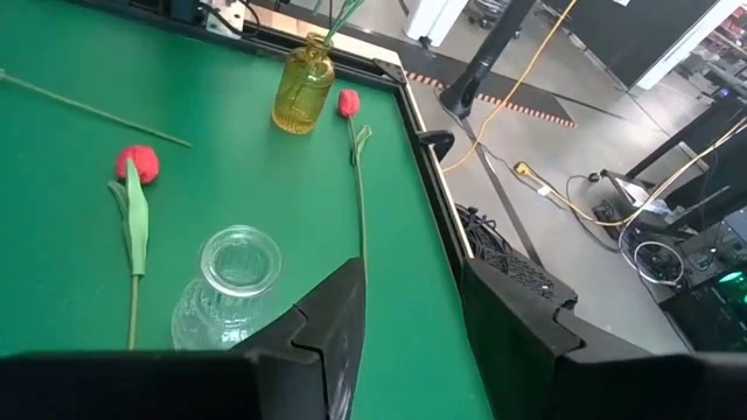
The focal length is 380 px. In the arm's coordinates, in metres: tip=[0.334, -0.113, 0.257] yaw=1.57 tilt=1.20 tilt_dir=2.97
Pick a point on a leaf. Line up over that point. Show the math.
Leaf: at (135, 197)
Going straight down, the gripper lands: below the picture
Error right in the picture: about -0.155 m
Error up in the picture: about 0.186 m
Picture right, in the arm's axes = (cos(yaw), sin(yaw)) = (cos(1.57), sin(1.57)) = (0.001, 1.000)
Picture up, in the arm's axes = (-sin(yaw), cos(yaw)) = (-1.000, 0.001)
Move = error right * picture right + error up * picture up = -0.155 * (0.001, 1.000) + 0.186 * (-1.000, 0.001) = (-0.186, -0.155) m
New position = tip + move = (0.334, -0.113) + (-0.186, -0.155) = (0.148, -0.268) m
Length of the move = sqrt((-0.186)^2 + (-0.155)^2) = 0.242 m
Lined up before the move (within 0.02 m)? 0.242 >= 0.02, so no
